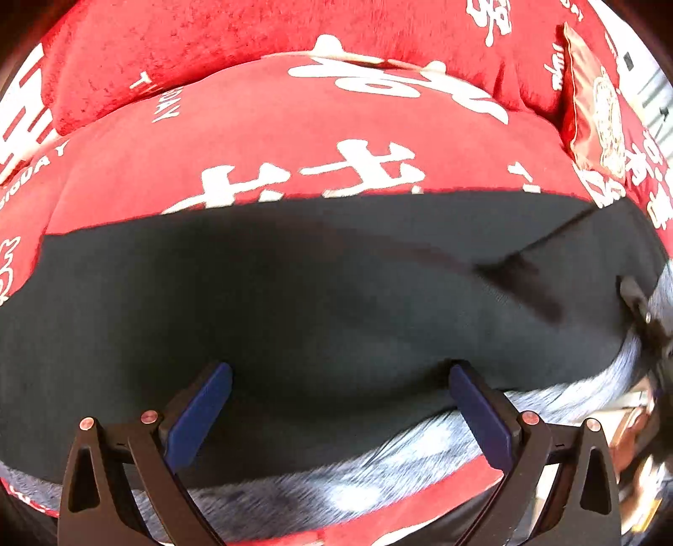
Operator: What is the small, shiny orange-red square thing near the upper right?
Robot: It looks like a small decorative cushion or pouch with a pale design on it.
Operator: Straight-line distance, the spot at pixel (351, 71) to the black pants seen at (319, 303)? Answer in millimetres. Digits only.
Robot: 345
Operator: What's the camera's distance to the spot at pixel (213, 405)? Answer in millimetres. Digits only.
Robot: 86
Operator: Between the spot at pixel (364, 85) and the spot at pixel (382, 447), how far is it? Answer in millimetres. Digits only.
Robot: 364
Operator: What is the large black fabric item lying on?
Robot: Red fabric with white writing
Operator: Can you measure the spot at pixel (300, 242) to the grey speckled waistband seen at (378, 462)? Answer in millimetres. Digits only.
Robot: 116
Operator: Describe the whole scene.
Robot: A black piece of clothing with a speckled grey band along its lower edge is spread over plush red fabric printed with white characters and letters. A small orange-red cushion or pouch sits near the upper right. Two dark gripper fingers with blue pads reach in from the bottom, and another dark gripper-like part shows at the right edge.
